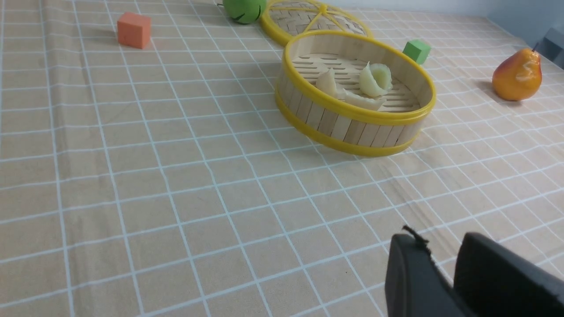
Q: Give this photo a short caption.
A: Toy food and blocks on a tiled surface
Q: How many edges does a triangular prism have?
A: A triangular prism has nine edges.
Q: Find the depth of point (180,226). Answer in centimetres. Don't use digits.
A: thirty-nine centimetres
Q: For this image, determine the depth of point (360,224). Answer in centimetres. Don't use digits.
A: forty-five centimetres
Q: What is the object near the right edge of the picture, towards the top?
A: It is a rounded orange object that looks like a toy bell pepper.
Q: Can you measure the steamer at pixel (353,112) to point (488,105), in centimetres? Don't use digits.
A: forty-two centimetres
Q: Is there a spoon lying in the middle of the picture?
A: No, there is no spoon there.
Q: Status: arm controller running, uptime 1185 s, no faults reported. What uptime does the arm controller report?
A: 1185 s
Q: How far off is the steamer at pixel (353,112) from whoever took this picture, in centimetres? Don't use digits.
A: forty-nine centimetres
